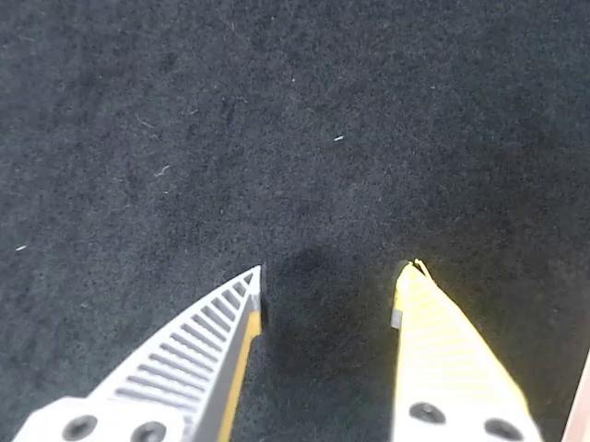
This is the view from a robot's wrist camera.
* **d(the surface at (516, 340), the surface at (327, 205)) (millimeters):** 81
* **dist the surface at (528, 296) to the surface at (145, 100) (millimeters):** 151
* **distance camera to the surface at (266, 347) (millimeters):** 142
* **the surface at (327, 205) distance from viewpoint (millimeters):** 147
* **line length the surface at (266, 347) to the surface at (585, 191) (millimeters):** 128
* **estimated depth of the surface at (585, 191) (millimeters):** 153
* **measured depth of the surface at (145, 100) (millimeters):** 147
